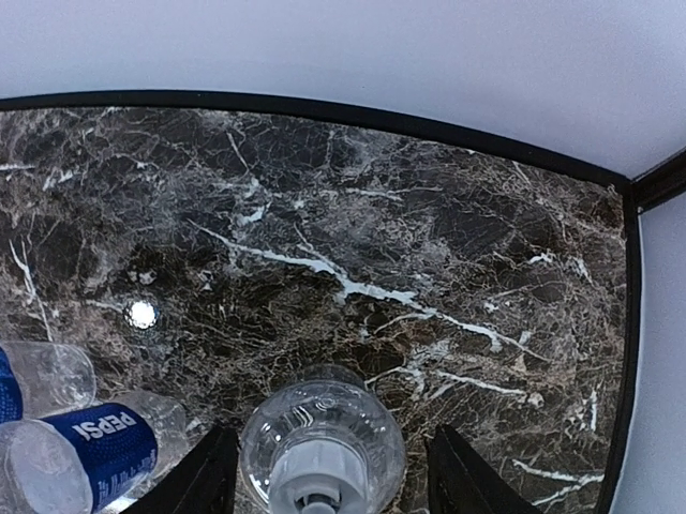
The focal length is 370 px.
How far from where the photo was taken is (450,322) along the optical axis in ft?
0.922

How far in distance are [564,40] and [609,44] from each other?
0.122 ft

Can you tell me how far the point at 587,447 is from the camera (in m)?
0.254

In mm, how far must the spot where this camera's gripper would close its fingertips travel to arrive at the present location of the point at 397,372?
189

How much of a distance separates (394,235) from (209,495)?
0.837 feet

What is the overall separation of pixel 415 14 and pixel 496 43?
0.066m

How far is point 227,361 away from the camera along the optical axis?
272 millimetres

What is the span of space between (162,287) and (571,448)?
15.37 inches

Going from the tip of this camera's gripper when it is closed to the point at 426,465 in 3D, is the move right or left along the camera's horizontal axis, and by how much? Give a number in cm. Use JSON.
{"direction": "right", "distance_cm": 2.1}

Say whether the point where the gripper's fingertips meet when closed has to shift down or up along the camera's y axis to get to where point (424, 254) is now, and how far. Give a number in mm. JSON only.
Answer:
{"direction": "up", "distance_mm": 55}

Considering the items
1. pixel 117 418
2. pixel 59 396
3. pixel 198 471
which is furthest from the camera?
pixel 59 396

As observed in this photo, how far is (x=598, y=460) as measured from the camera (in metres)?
0.250

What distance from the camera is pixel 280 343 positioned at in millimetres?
276

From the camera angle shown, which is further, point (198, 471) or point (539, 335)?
point (539, 335)

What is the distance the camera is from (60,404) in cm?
25.7

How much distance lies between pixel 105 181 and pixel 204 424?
0.798 ft

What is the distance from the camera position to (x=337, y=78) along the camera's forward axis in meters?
0.303

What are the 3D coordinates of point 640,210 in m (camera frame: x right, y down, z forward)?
(0.377, -0.058, 0.338)

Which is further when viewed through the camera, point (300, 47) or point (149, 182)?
point (149, 182)

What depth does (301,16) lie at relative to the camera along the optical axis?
0.778 feet

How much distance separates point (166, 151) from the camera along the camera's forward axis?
31.3 centimetres

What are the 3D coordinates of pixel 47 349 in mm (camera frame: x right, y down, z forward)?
(-270, 87, 267)

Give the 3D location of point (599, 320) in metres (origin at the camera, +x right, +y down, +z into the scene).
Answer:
(0.253, 0.060, 0.281)

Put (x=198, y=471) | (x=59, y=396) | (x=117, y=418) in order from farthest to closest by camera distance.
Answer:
(x=59, y=396) > (x=117, y=418) > (x=198, y=471)

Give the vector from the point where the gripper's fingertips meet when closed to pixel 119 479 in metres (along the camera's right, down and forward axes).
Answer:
(-0.113, 0.065, 0.053)

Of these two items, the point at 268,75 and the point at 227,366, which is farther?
the point at 268,75

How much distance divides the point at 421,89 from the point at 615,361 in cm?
31.7
